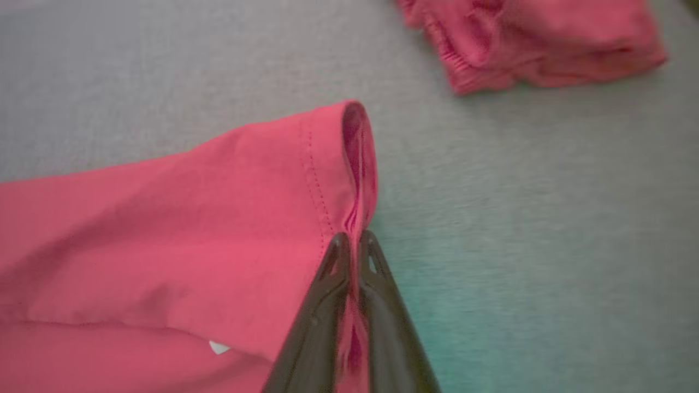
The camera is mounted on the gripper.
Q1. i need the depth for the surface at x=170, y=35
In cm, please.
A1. ~19cm

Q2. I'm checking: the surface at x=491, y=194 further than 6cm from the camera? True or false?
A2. true

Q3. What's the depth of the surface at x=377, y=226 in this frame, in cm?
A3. ~14cm

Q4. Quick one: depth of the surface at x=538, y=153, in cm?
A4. ~14cm

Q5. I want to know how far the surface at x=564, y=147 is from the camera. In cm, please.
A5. ~14cm

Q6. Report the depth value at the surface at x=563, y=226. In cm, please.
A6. ~13cm

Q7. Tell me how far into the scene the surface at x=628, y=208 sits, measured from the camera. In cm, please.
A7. ~13cm

